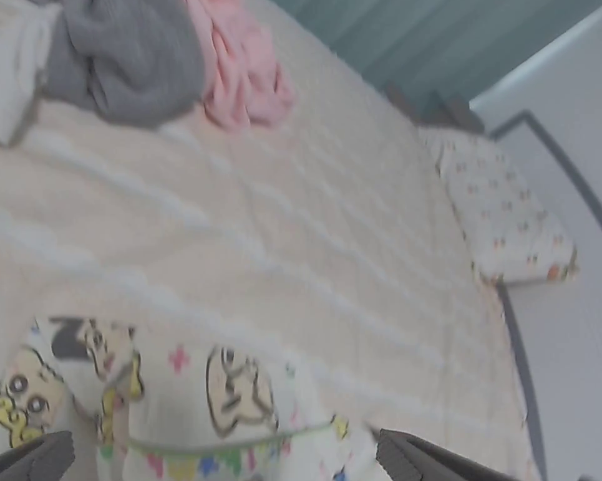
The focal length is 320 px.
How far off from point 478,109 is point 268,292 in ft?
5.774

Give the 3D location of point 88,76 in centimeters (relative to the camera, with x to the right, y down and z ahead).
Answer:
(-14.8, -12.7, 19.3)

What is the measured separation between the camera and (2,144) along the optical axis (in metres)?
0.145

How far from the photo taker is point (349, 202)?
45.0 cm

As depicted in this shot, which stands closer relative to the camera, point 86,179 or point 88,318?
point 88,318

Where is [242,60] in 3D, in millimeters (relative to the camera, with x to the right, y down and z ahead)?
(-51, -183, 305)

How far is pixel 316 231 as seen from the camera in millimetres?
351

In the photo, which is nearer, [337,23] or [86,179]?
[86,179]

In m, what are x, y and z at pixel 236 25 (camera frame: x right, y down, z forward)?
(-0.057, -0.228, 0.306)

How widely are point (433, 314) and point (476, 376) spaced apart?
0.588ft

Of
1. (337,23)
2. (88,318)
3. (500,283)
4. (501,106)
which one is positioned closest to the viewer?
(88,318)

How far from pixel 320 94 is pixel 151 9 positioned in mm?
491

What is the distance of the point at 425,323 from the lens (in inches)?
18.09

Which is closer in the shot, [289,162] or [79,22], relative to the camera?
[79,22]

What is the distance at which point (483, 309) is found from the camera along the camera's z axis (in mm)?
784

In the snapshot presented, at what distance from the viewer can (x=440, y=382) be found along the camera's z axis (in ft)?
1.365

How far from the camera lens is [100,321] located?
0.482 feet

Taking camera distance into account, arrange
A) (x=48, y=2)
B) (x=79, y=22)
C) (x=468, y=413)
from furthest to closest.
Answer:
(x=468, y=413), (x=48, y=2), (x=79, y=22)

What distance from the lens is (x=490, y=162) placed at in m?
1.164

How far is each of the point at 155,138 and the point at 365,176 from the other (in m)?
0.387

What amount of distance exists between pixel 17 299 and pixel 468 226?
1.065 m

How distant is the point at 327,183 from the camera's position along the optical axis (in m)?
0.430

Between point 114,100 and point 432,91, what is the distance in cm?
178.3
